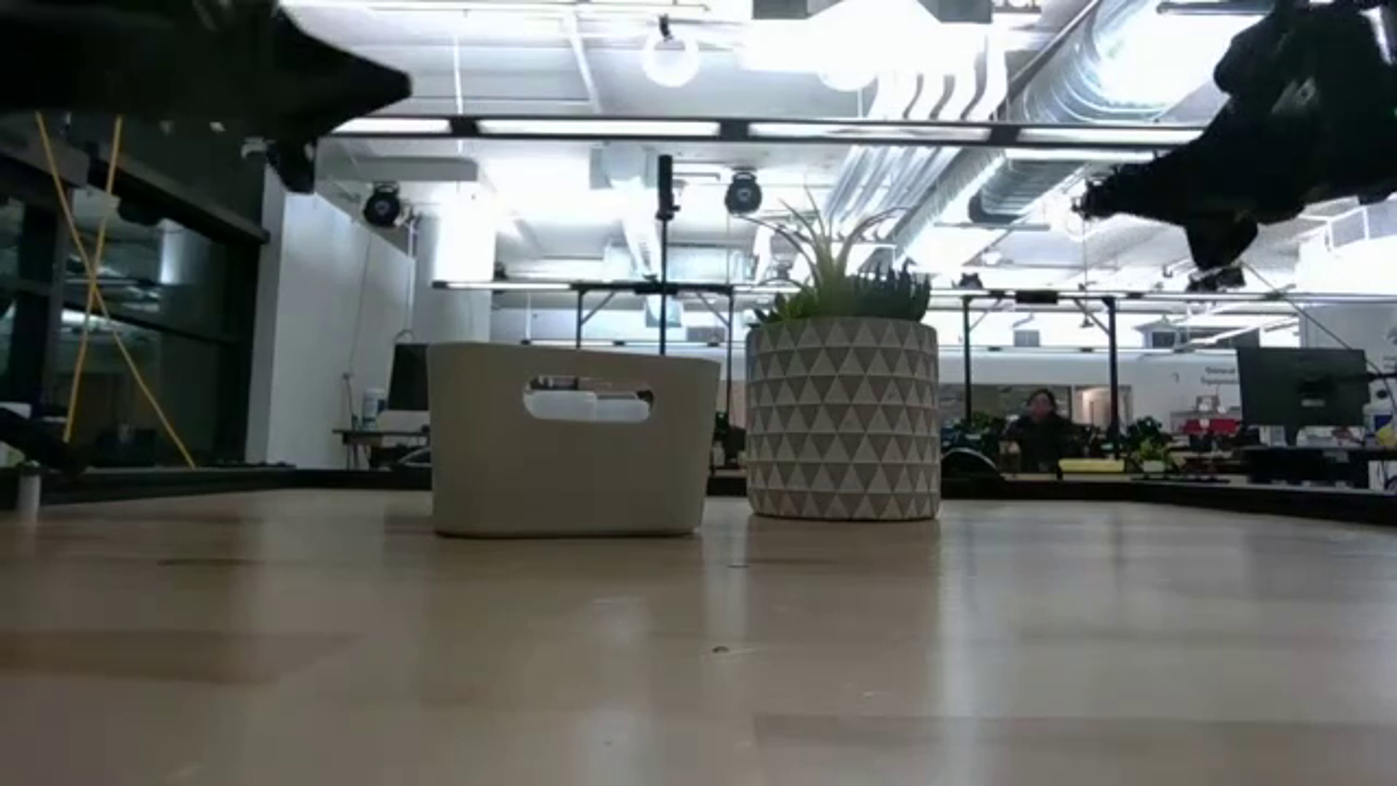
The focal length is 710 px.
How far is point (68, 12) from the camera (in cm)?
37.2
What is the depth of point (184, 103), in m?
0.394
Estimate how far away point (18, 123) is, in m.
0.390
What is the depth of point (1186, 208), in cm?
42.1
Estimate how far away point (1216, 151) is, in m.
0.403
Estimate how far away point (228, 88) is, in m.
0.412
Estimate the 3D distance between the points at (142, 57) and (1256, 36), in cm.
60.9
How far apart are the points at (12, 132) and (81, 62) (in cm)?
5.9
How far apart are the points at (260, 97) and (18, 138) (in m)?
0.122
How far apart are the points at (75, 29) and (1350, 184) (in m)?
0.680
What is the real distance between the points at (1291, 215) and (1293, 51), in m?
0.103
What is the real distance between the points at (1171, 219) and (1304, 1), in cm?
12.3
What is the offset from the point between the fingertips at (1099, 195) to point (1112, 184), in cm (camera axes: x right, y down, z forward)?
0.4, -0.5, -0.7
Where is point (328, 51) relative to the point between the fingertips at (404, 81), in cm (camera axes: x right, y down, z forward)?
-3.4, -0.7, -2.3
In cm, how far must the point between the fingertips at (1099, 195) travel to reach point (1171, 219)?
4.4
